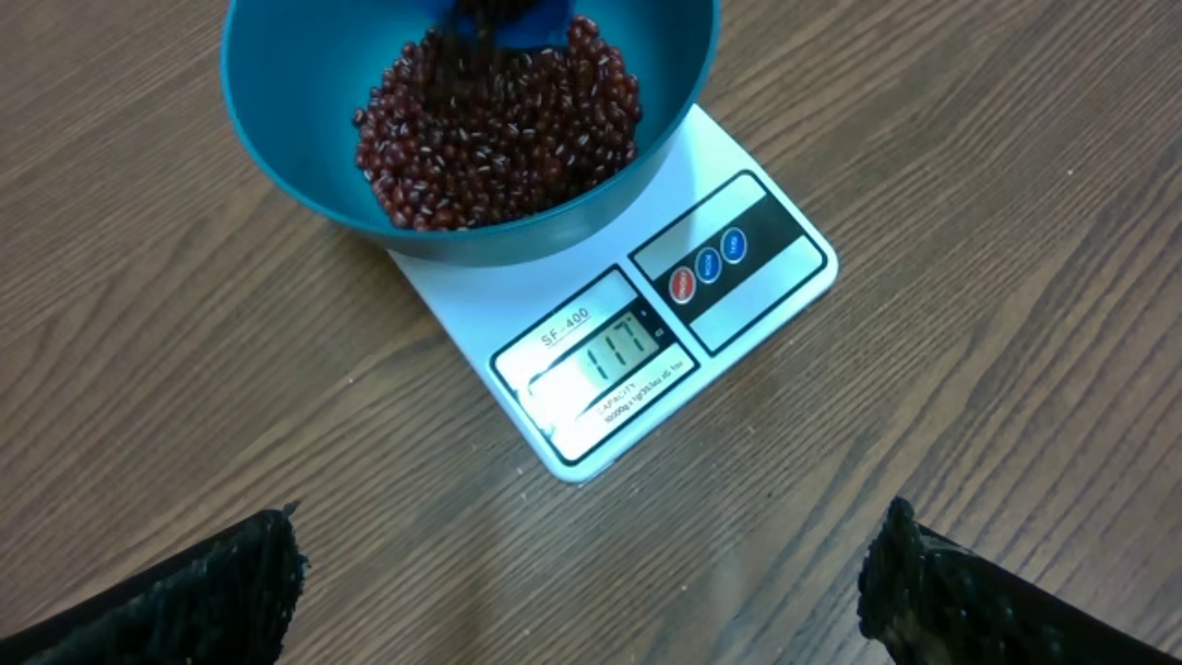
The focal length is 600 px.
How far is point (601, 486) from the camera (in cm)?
24.8
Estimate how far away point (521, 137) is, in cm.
23.5
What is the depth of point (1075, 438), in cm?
24.3
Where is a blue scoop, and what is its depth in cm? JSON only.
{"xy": [536, 30], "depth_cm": 26.1}
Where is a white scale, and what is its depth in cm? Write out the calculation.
Position in the image: (601, 329)
Edge pixels: (481, 376), (760, 166)
Apparent span = sqrt((760 - 481)^2 + (376 - 166)^2) = 349 px
Actual span: about 15.2 cm
Depth = focal length * actual span / apparent span = 600 * 15.2 / 349 = 26.1 cm
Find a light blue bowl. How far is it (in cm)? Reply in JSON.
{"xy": [309, 48], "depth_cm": 23.4}
